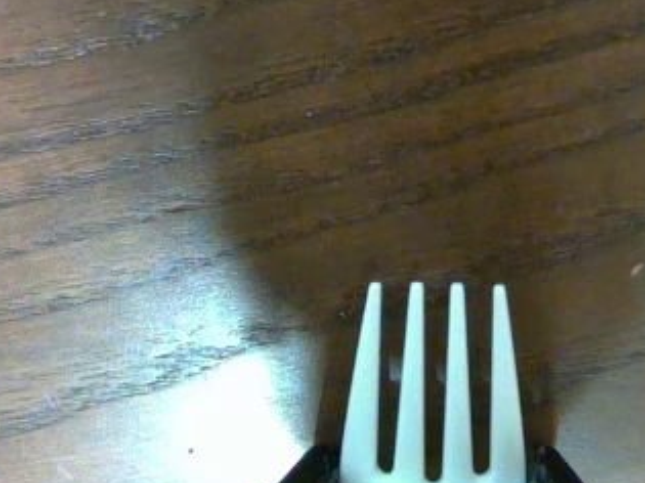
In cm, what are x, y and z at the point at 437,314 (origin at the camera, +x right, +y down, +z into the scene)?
(1.5, 0.9, 8.3)

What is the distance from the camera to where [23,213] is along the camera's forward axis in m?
0.088

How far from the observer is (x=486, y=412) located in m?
0.086

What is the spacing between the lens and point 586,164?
0.074 m

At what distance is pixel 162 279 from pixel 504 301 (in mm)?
43

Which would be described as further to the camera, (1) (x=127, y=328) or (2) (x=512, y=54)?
(1) (x=127, y=328)

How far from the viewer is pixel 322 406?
0.092 meters

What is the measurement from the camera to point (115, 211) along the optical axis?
3.37 inches

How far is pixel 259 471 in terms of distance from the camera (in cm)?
9.8

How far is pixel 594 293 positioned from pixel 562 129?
0.071 feet

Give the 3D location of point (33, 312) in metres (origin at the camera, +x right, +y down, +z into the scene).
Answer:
(-0.037, 0.009, 0.093)

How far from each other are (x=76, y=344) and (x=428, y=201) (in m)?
0.051

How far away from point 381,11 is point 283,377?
4.9cm

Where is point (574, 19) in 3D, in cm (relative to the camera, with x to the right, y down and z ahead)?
(2.7, -2.4, 6.8)

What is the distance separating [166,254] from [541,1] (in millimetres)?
54

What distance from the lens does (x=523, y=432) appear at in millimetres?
85

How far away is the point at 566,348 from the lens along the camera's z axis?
83mm

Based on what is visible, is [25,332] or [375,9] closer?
[375,9]

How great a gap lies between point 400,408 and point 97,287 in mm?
42

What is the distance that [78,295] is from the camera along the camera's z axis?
9.1 centimetres
